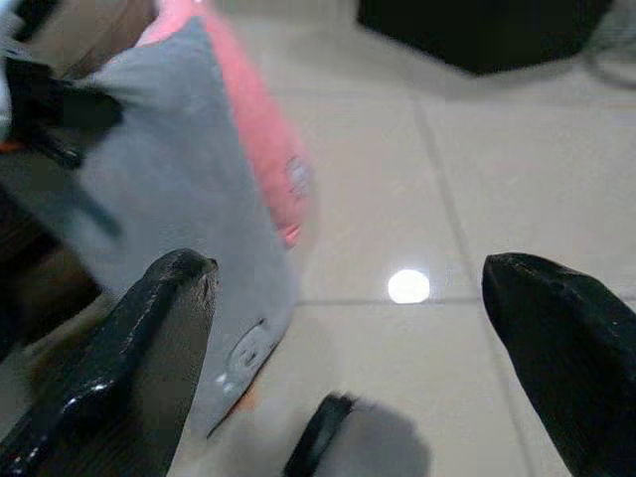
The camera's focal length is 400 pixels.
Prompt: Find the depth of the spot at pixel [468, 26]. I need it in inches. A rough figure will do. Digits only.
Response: 37

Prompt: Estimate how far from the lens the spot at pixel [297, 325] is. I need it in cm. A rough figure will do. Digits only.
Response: 60

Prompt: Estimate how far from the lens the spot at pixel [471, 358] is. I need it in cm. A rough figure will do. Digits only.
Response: 59

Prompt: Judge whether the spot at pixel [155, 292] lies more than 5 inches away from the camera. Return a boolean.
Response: False

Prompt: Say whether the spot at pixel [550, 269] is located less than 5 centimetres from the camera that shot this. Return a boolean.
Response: False

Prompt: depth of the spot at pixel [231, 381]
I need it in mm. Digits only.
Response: 500

